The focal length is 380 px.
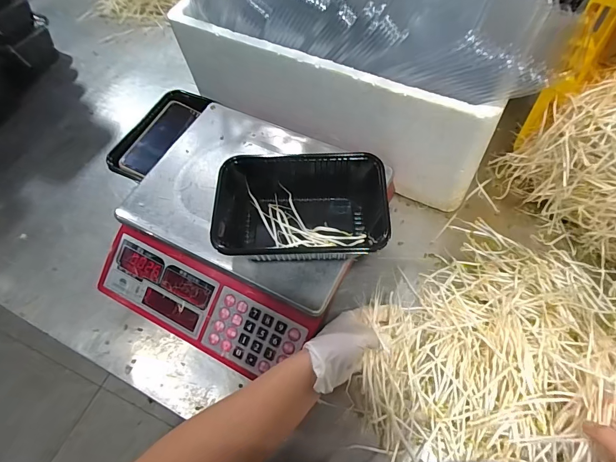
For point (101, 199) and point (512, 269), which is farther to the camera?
point (101, 199)

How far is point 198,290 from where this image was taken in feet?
1.575

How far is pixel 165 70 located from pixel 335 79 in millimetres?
473

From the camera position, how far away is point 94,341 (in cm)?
53.1

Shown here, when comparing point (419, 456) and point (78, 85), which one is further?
point (78, 85)

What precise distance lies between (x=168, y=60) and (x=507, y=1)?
628 mm

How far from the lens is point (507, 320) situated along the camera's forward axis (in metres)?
0.454

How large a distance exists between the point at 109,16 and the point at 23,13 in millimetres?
179

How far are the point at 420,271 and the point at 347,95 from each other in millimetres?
259

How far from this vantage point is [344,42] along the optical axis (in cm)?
45.2

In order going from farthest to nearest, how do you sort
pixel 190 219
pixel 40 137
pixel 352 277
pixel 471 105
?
pixel 40 137 → pixel 352 277 → pixel 190 219 → pixel 471 105

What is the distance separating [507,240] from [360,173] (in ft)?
0.859

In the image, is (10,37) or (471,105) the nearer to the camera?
(471,105)

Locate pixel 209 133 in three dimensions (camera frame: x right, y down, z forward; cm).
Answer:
(-13.8, -13.7, 54.1)

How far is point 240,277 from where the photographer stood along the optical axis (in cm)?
43.6

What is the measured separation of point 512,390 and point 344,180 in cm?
30.3

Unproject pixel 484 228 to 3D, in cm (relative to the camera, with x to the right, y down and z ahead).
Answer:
(26.2, -0.4, 54.7)

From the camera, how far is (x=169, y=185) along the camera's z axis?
502 millimetres

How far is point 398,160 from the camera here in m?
0.529

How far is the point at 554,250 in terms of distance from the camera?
519 mm

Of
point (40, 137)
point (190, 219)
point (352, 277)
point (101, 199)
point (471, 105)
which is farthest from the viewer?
point (40, 137)

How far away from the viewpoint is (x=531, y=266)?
50.0 cm

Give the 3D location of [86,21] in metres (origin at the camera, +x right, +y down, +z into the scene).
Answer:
(-0.493, -0.468, 0.873)
